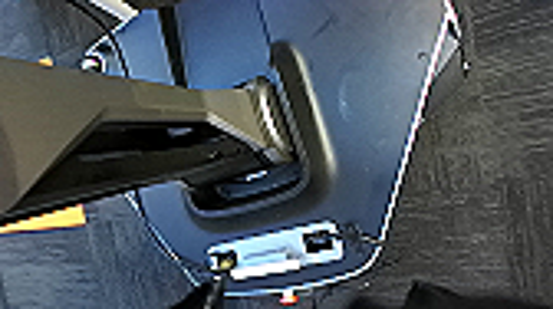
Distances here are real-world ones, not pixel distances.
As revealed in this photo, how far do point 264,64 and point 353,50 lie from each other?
150 millimetres

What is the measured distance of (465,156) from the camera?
61.3 cm

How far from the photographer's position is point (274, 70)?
419 millimetres

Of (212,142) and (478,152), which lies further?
(478,152)

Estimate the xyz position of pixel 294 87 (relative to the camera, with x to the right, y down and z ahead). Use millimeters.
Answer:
(39, -106, 436)

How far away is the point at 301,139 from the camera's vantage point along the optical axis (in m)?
0.414

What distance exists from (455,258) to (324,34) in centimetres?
57.9

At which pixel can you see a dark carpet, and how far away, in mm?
[495, 166], 598 mm

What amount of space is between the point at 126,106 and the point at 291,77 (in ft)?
0.927

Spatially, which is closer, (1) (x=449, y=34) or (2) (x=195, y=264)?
(1) (x=449, y=34)

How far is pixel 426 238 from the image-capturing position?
66.2 centimetres

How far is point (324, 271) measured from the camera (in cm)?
42.2

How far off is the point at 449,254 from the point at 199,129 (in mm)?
643

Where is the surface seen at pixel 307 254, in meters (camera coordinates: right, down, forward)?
(0.058, 0.146, 0.429)

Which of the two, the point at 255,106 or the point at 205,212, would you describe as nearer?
the point at 255,106

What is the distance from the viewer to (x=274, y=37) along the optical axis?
44.8 cm

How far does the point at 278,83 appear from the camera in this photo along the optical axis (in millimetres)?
414

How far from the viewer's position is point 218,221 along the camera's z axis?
48.8cm
